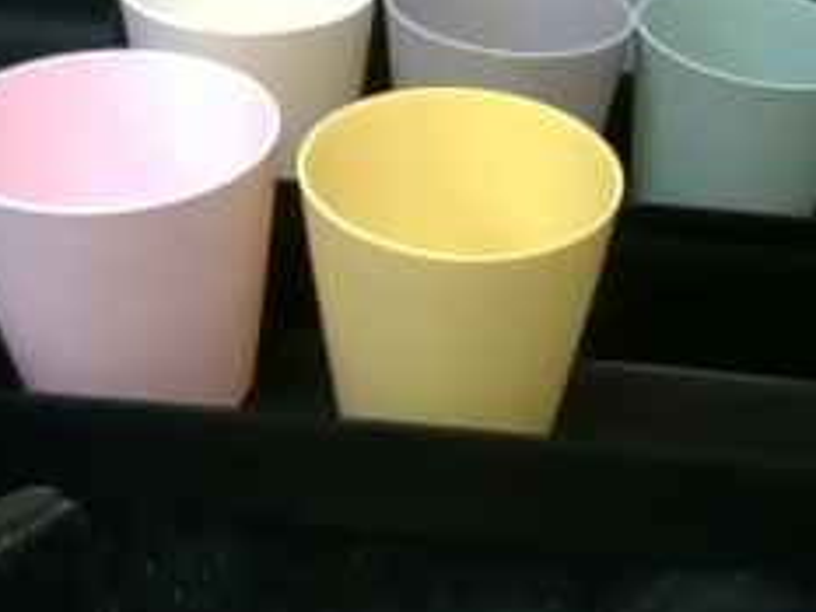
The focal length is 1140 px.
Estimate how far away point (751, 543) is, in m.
0.271
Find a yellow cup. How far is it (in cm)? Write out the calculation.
Position in the image: (460, 180)
Edge pixels: (438, 421), (468, 90)
Size in pixels = √((468 − 438)² + (421 − 90)²) = 332 px
Real size ≈ 8.3 cm
Distance = focal length × real size ÷ size in pixels = 1140 × 8.3 ÷ 332 = 28.5 cm
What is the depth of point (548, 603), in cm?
26.7
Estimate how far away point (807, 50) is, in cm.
37.0
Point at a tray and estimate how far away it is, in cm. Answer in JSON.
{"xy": [709, 382], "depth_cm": 33.6}
